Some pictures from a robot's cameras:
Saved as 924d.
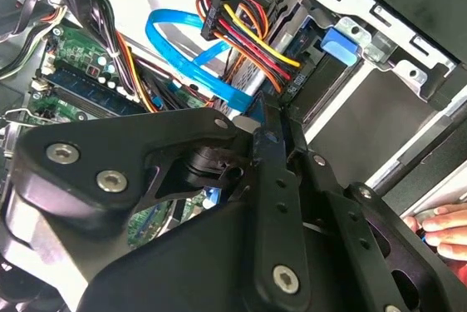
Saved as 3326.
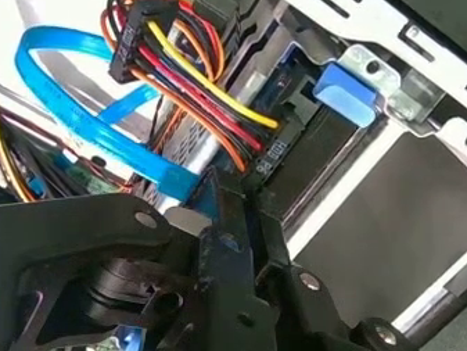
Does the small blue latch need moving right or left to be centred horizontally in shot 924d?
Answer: Left.
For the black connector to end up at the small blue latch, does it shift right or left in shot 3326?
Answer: Right.
